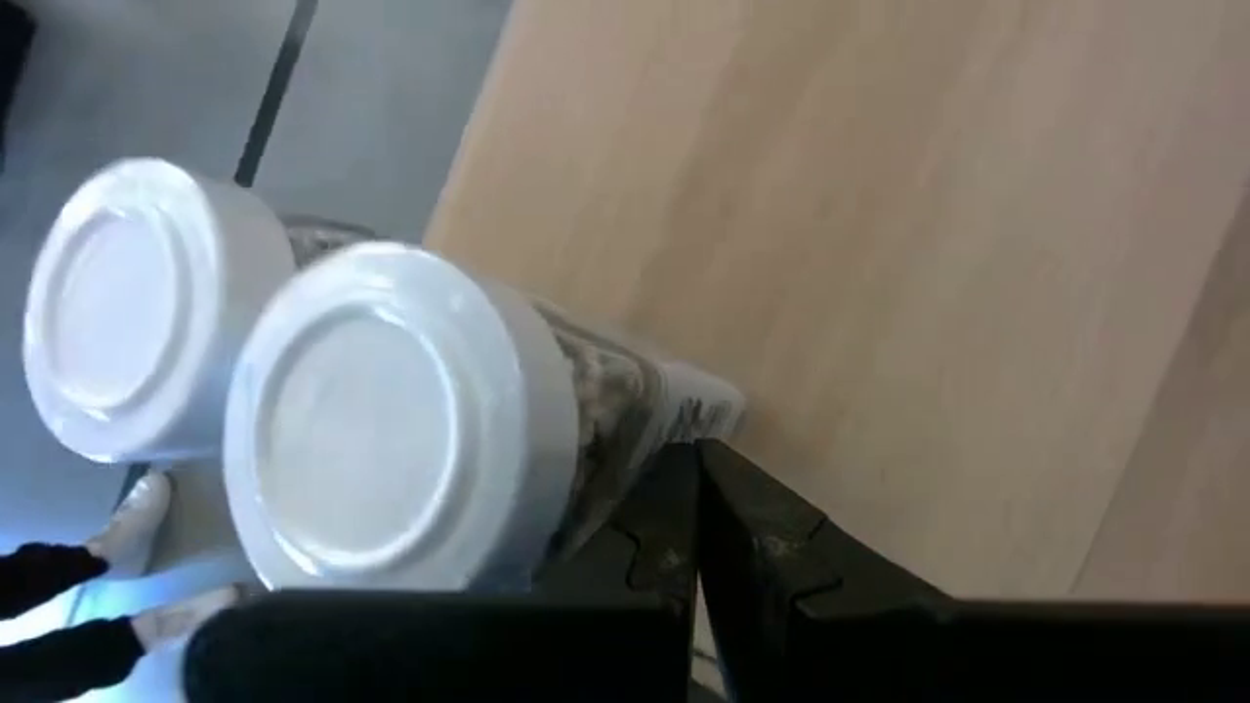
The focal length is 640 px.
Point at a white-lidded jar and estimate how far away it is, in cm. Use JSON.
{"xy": [166, 256], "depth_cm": 8.3}
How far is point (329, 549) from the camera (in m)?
0.072
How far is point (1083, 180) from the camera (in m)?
0.138
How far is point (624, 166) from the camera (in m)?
0.181
